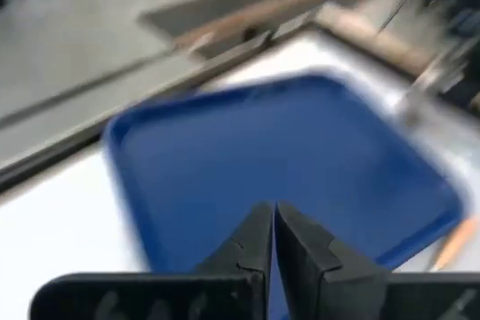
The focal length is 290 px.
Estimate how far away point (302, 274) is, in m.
0.07
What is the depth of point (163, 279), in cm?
3.4
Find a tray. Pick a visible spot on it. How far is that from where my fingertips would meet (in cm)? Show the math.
Where the fingertips would meet: pixel (273, 213), depth ~ 11.0 cm
Tray: pixel (284, 139), depth ~ 45.8 cm
Forward = object depth - fingertip depth = 45.8 - 11.0 = 34.8 cm
Right of the fingertips ~ 5.0 cm
Down from the fingertips ~ -5.7 cm
Total distance = sqrt(forward**2 + right**2 + down**2) = sqrt(34.8**2 + 5.0**2 + (-5.7)**2) = 35.6 cm
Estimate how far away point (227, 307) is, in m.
0.04
